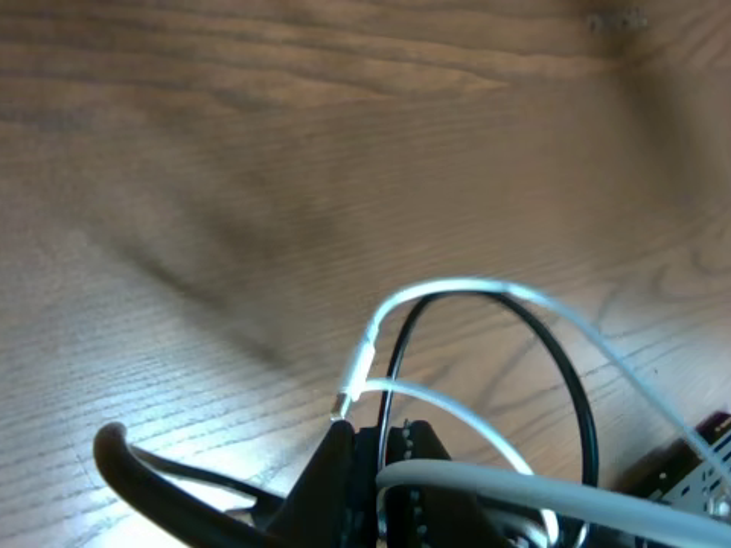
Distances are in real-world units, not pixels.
Measure the straight-line distance from the point at [148, 41] to the point at [366, 248]. Use a full sentence.
=> Measured in 3D, the distance from the point at [148, 41] to the point at [366, 248] is 15.5 centimetres.
Measure the straight-line distance from the point at [46, 201] to the point at [518, 465]. Use a full sentence.
=> Measured in 3D, the distance from the point at [46, 201] to the point at [518, 465] is 35.8 centimetres.
Measure the straight-line distance from the point at [341, 221] to the point at [201, 49]. Use a full sentence.
=> Measured in 3D, the distance from the point at [341, 221] to the point at [201, 49] is 11.5 centimetres.
What distance is the point at [341, 221] from the camera at? Use a full sentence.
=> The point at [341, 221] appears at a camera distance of 29.3 centimetres.
